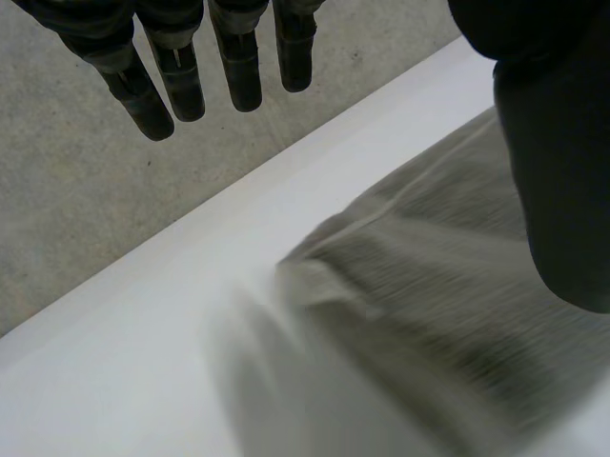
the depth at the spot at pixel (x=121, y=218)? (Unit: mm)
582 mm

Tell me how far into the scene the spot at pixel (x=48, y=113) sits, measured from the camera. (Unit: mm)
510 mm

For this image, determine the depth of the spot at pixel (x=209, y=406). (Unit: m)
0.228 m

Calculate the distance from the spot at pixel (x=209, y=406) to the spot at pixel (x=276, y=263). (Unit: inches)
5.3 in

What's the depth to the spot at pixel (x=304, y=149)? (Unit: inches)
24.1 in

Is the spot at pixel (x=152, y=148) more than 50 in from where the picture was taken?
no

